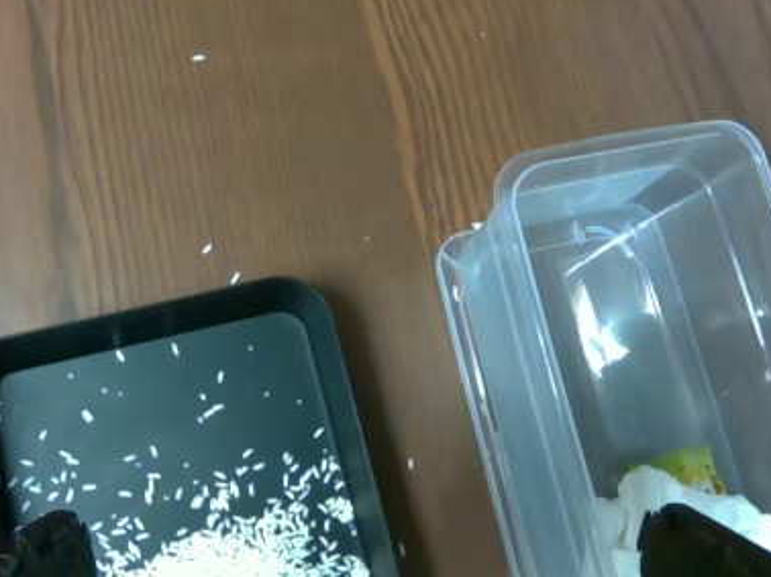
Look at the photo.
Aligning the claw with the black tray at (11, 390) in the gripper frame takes 17.2 centimetres left and 10.6 centimetres down.
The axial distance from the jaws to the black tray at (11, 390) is 20.3 centimetres.
